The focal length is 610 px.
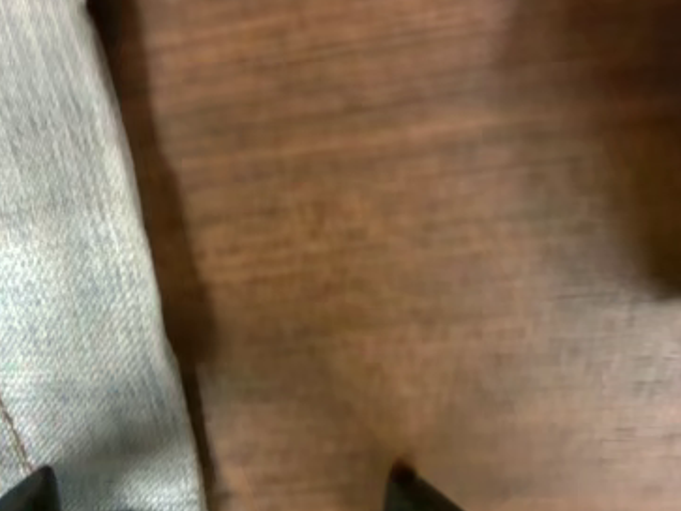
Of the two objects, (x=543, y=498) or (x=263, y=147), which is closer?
(x=263, y=147)

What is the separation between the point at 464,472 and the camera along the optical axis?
94 millimetres

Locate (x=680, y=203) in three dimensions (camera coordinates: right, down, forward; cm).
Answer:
(3.9, -0.6, 8.0)

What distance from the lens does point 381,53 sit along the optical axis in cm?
7.0

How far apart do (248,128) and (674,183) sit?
0.165 feet

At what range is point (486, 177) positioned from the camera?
77 millimetres

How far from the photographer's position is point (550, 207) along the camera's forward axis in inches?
3.10

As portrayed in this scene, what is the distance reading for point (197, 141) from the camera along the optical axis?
7.0 cm

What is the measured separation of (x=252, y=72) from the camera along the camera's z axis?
0.228 ft

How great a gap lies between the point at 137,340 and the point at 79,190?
0.067 feet

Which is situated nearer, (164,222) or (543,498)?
(164,222)

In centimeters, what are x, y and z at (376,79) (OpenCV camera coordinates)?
(0.4, -2.0, 7.1)

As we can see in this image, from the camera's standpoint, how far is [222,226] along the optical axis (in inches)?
2.91

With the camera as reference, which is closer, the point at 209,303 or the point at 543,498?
the point at 209,303

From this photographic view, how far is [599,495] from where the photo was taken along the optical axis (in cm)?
9.7

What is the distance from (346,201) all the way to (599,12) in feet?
0.11

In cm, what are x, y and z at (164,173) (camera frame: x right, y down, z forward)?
(-2.1, -1.0, 7.0)

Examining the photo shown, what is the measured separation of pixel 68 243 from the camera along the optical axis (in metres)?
0.07

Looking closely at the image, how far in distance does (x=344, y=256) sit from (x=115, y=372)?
0.03 meters

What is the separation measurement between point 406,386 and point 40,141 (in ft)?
0.19
